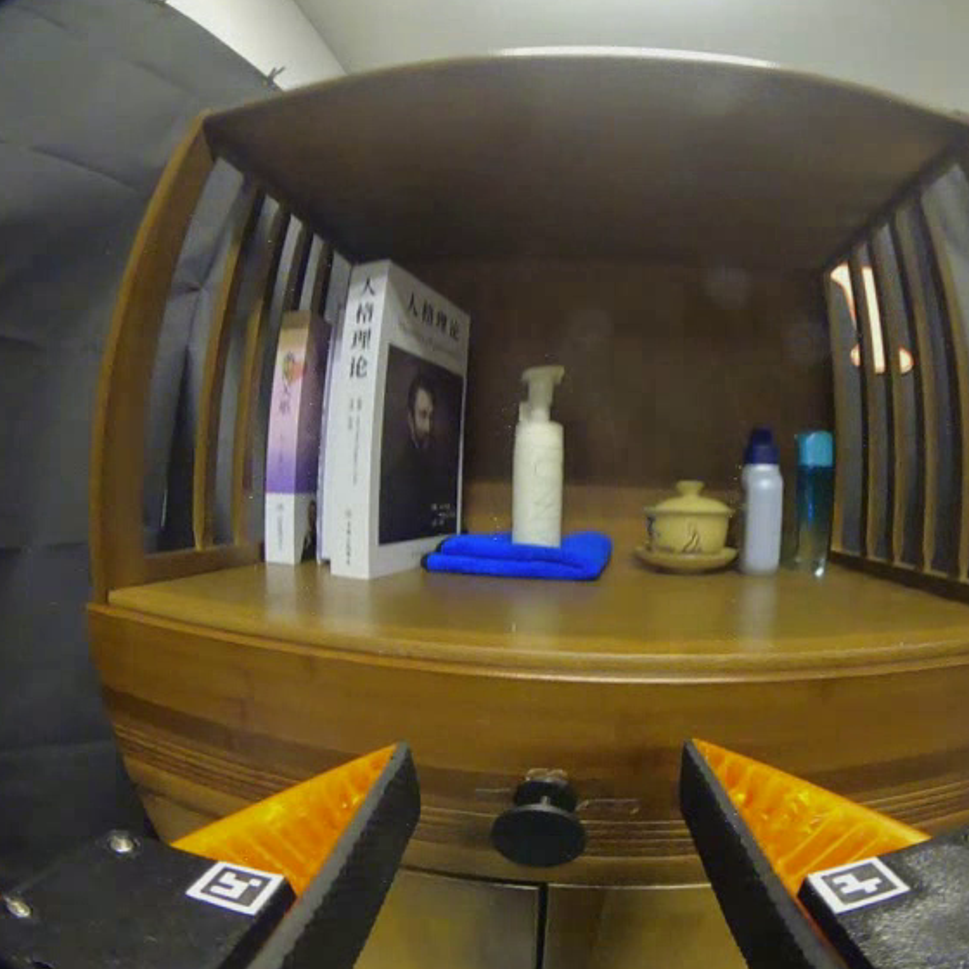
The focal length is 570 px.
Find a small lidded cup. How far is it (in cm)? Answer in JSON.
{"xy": [691, 526], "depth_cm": 45.4}
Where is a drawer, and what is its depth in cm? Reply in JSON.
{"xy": [568, 748], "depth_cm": 22.6}
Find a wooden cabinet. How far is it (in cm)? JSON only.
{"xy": [255, 698], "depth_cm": 23.6}
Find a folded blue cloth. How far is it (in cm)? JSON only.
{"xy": [518, 556], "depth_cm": 44.2}
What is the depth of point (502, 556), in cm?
44.4
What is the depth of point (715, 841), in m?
0.106
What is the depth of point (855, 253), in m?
0.444
